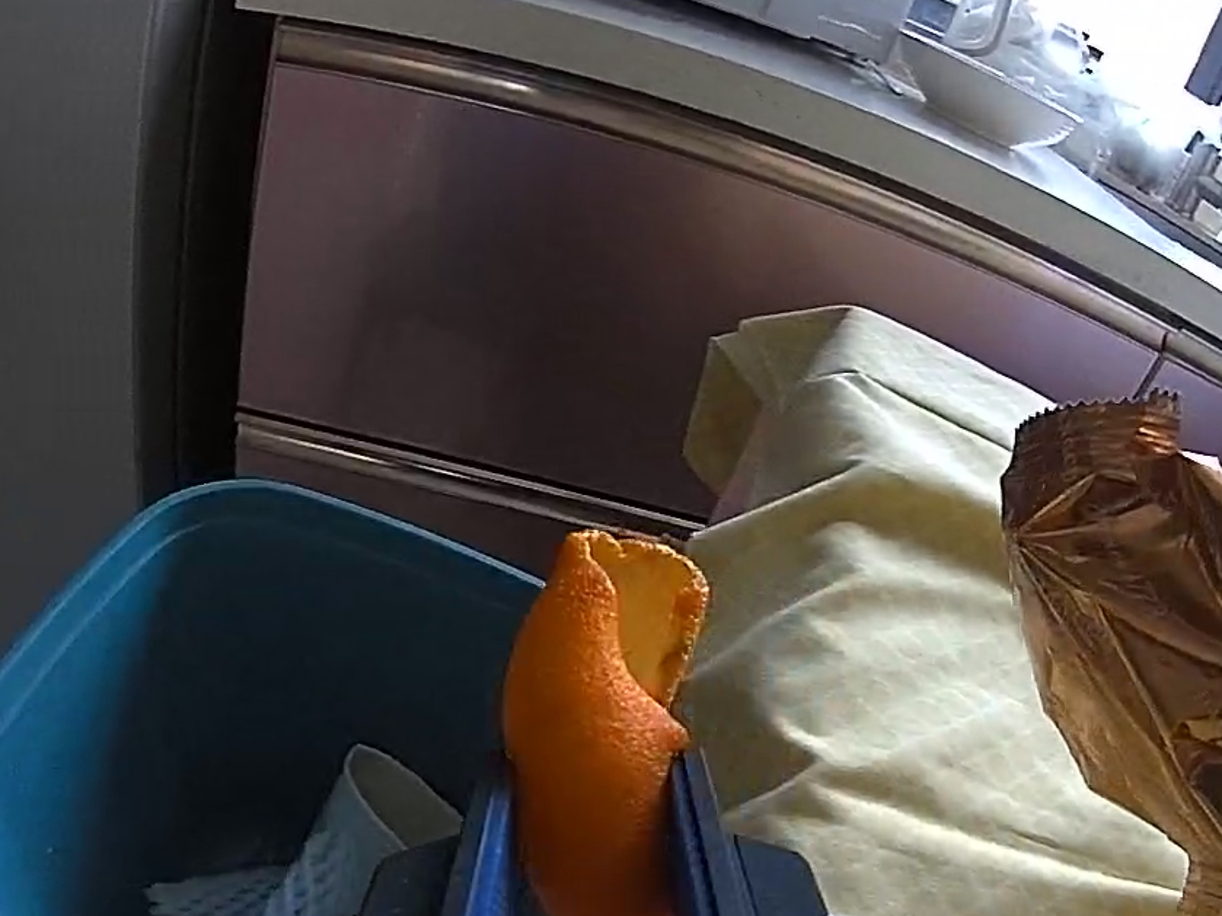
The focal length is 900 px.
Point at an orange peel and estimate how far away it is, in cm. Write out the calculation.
Location: (605, 644)
Edges: (507, 755), (670, 766)
Size in pixels = √((670 - 507)² + (766 - 755)²) = 163 px
Real size ≈ 2.2 cm
Depth = focal length × real size / size in pixels = 900 × 2.2 / 163 = 12.1 cm
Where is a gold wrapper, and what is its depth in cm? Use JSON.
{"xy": [1146, 578], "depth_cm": 11.5}
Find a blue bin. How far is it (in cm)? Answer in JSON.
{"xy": [176, 717], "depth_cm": 33.0}
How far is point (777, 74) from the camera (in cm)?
52.2
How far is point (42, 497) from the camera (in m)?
0.635
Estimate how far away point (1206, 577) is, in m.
0.108
